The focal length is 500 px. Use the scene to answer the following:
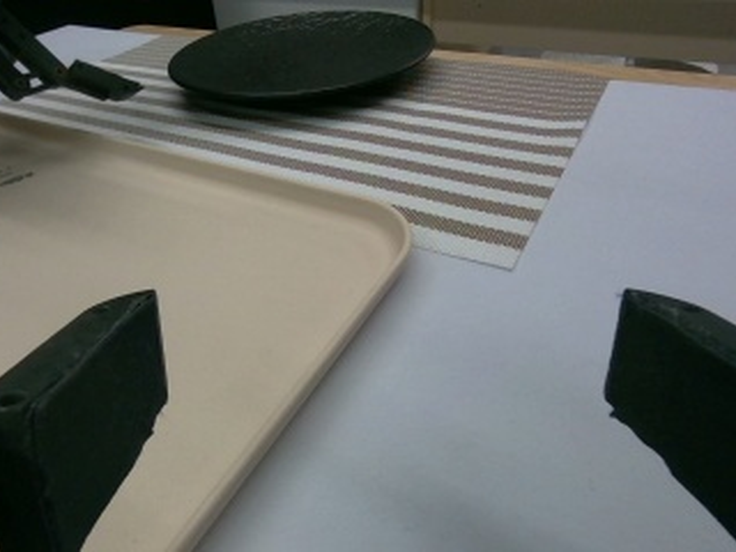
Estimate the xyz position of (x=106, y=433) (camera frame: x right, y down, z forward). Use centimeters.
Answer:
(-3.8, 2.3, 7.1)

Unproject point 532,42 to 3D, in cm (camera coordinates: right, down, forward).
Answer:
(43.7, -62.3, 135.2)

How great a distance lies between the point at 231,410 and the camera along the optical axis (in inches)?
6.32

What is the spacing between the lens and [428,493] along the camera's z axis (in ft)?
0.46

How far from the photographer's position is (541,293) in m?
0.20

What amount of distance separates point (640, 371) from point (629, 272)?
0.441ft

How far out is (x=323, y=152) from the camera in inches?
11.71

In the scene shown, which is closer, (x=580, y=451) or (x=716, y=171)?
(x=580, y=451)

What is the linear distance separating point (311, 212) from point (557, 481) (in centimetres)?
15.7

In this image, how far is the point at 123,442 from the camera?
0.08 m

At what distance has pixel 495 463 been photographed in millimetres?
146

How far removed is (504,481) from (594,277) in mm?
100

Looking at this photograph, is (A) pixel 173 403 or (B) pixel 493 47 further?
(B) pixel 493 47

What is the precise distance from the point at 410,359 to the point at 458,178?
0.13m

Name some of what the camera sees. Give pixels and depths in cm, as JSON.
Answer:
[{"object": "striped placemat", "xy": [500, 139], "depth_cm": 29.9}, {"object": "black textured plate", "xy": [302, 51], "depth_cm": 42.0}, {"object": "beige tray", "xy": [141, 231], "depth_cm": 24.1}]

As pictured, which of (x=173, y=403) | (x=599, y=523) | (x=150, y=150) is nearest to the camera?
(x=599, y=523)

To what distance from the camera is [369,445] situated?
152mm

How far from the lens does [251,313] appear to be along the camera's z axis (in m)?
0.19
